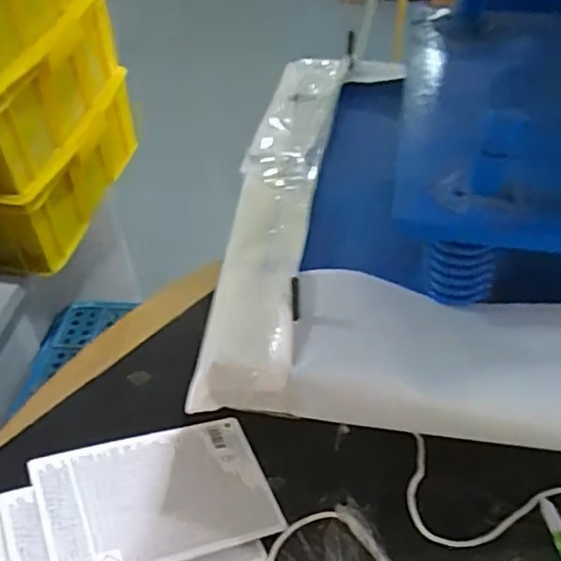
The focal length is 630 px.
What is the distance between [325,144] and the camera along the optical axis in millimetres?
528

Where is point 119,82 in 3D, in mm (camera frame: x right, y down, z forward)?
(-261, -312, 1090)

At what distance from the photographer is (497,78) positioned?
47.2 cm

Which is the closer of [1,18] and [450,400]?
[450,400]

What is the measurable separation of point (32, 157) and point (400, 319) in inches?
25.80

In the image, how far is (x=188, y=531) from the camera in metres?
0.44

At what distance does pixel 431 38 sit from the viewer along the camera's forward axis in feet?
1.73

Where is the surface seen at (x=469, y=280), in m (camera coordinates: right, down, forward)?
(0.118, 0.002, 0.390)

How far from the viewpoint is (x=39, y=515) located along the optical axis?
430mm

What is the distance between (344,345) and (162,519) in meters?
0.20

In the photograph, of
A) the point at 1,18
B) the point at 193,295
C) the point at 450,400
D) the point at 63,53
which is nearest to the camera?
the point at 450,400

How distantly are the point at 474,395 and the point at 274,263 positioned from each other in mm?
158

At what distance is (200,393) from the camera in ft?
1.27

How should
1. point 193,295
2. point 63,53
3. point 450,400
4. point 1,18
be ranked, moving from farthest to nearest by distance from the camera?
1. point 63,53
2. point 1,18
3. point 193,295
4. point 450,400

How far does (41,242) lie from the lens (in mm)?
910

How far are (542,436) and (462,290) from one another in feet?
0.33

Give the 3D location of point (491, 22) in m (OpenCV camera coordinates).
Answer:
(0.169, -0.199, 0.528)

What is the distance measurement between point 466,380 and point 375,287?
7.9 centimetres

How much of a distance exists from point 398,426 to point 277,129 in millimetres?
299

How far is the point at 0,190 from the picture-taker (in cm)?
86.0

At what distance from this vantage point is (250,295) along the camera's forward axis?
421mm
